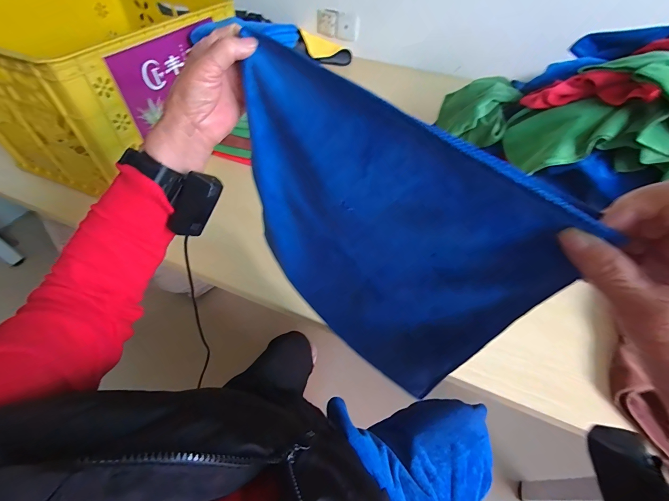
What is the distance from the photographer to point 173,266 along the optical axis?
1.243m

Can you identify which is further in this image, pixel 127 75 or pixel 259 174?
pixel 127 75

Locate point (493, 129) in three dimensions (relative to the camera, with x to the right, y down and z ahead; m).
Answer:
(0.391, -0.297, 0.728)

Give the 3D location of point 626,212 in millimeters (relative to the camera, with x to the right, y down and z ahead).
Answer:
(162, -21, 164)

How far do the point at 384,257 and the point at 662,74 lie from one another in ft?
2.260

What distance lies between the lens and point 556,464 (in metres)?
0.816

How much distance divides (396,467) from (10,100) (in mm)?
936

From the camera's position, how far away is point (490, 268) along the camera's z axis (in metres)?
0.226

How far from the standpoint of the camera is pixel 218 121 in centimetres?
31.0

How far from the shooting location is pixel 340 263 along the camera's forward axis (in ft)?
1.128

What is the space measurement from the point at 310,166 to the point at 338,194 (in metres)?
0.041

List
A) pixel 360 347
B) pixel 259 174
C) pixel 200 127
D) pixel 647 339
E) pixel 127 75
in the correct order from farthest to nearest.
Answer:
pixel 127 75
pixel 360 347
pixel 259 174
pixel 200 127
pixel 647 339

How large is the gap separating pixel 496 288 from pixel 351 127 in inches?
6.91

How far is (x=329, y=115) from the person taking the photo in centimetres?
26.1

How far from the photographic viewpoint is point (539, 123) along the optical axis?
0.684m

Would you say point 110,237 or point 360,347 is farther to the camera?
point 360,347

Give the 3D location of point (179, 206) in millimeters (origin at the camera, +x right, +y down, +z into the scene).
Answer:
(-160, -46, 306)

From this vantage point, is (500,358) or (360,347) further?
(500,358)

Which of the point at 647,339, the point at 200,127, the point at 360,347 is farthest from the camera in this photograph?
the point at 360,347

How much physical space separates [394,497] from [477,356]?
0.795 ft

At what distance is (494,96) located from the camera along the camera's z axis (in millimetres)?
749

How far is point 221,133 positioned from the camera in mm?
321

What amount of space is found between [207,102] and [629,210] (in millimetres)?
335
